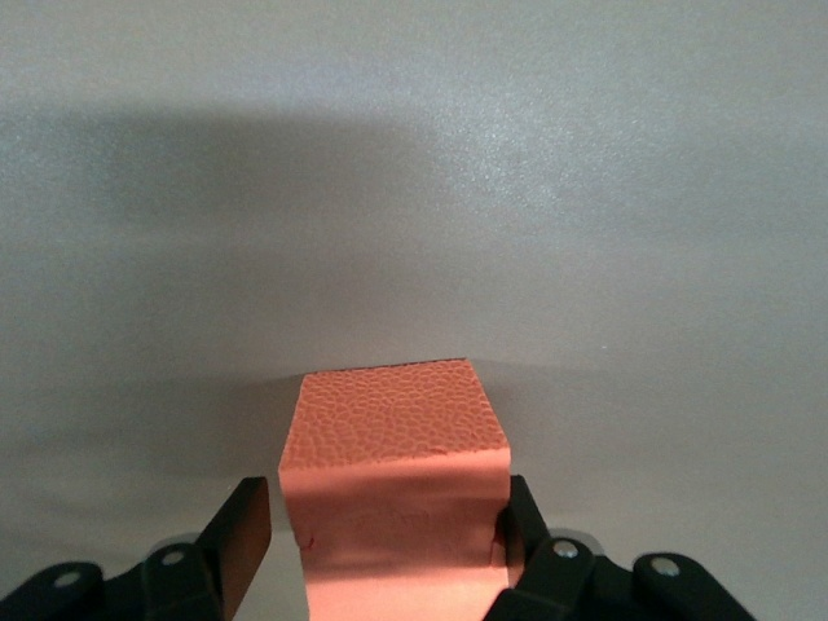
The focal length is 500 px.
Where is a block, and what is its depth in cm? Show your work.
Position in the image: (395, 462)
Endpoints: (282, 490), (509, 490)
Size in the image = 509 - 282 = 227 px
Real size ≈ 6.0 cm
Depth = focal length * real size / size in the image = 500 * 6.0 / 227 = 13.2 cm
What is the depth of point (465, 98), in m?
0.159
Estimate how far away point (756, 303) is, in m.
0.187
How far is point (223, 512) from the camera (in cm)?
13.1
